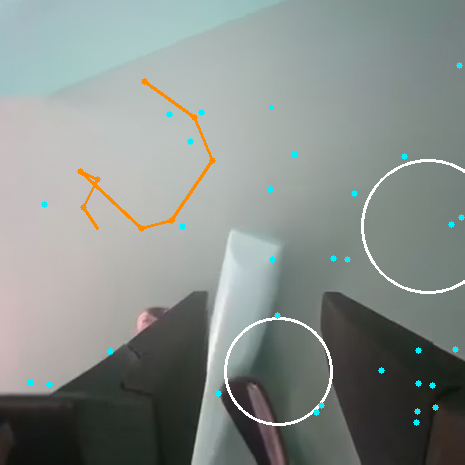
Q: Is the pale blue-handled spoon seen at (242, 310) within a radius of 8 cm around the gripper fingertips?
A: Yes.
